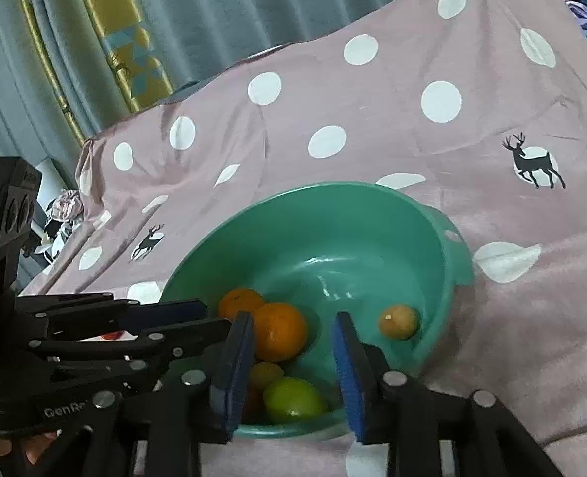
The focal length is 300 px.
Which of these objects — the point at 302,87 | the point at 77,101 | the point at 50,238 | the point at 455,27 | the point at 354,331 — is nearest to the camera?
the point at 354,331

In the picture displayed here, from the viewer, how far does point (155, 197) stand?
0.646 meters

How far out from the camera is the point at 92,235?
61.0cm

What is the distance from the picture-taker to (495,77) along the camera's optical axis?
0.319 meters

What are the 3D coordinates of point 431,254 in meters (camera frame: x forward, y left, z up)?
(0.178, -0.088, -0.010)

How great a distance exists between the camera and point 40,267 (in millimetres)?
1488

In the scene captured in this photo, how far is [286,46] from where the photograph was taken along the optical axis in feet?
1.731

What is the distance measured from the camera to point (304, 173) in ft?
1.496

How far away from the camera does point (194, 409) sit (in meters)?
0.067

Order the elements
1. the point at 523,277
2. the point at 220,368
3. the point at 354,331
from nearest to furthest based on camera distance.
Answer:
1. the point at 220,368
2. the point at 354,331
3. the point at 523,277

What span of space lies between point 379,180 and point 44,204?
1.386 meters

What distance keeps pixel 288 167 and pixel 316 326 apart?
1.022 ft

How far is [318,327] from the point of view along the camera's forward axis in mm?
235

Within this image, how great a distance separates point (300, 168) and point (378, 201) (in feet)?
0.871

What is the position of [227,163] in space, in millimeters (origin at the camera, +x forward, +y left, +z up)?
(573, 129, 147)

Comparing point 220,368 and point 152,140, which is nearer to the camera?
point 220,368

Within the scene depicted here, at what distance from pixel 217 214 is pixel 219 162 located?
0.178 meters

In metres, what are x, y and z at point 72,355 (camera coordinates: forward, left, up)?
(0.095, 0.093, -0.048)

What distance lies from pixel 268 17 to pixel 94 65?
0.697 metres

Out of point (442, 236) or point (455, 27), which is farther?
point (455, 27)

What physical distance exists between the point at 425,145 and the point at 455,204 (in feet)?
0.496

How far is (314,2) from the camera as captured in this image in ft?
2.434

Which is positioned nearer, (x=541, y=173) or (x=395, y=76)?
(x=541, y=173)
